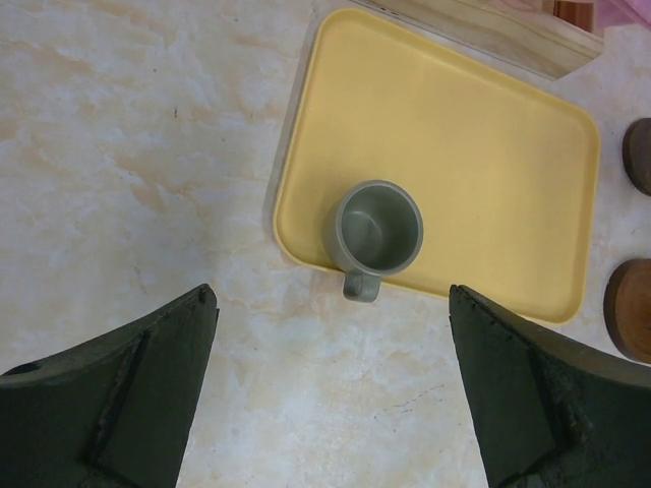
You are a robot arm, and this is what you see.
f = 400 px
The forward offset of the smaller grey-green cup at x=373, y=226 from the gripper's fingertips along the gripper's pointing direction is 13.7 centimeters.
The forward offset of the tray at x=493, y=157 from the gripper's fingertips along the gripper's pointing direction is 22.5 centimeters.
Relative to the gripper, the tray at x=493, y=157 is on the right.
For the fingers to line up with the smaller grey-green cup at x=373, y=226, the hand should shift 3.2 centimeters to the right.
